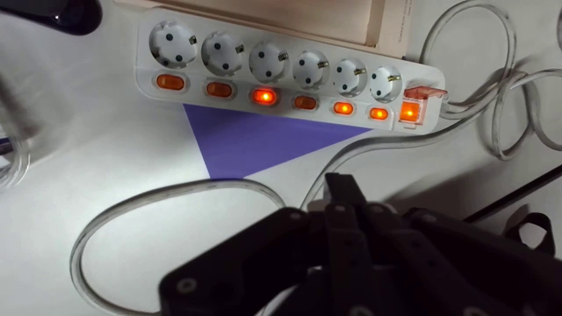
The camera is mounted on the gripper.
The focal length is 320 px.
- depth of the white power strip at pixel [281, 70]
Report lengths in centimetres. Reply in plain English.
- The estimated depth of the white power strip at pixel [281, 70] from the camera is 31.7 cm.
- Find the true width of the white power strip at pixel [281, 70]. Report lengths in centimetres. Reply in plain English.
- Edge to edge, the white power strip at pixel [281, 70] spans 7.4 cm.
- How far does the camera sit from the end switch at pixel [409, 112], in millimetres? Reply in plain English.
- The depth of the end switch at pixel [409, 112] is 351 mm.
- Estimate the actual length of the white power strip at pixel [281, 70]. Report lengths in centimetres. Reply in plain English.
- Taking its longest dimension, the white power strip at pixel [281, 70] measures about 31.2 cm.
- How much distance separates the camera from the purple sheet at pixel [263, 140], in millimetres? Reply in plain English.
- The purple sheet at pixel [263, 140] appears at a camera distance of 352 mm.
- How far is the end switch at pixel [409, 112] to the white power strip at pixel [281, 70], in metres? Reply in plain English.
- The real-world distance between the end switch at pixel [409, 112] and the white power strip at pixel [281, 70] is approximately 0.148 m.
